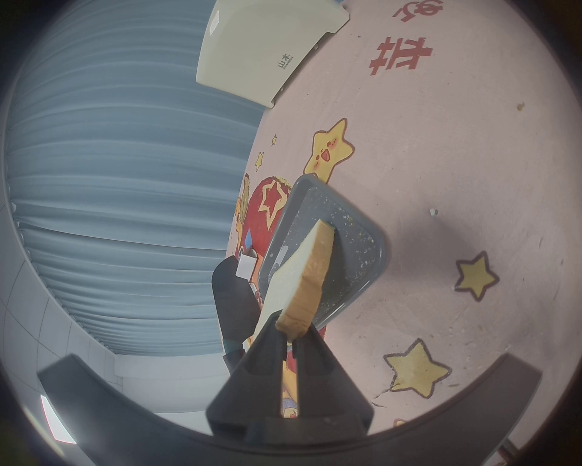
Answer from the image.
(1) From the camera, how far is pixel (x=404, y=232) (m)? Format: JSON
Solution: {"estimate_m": 0.072}
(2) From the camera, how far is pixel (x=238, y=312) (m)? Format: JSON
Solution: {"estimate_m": 0.209}
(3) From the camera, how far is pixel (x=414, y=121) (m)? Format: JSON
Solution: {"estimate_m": 0.063}
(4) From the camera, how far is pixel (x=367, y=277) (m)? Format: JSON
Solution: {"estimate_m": 0.084}
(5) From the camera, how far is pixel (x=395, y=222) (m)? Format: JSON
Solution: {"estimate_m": 0.077}
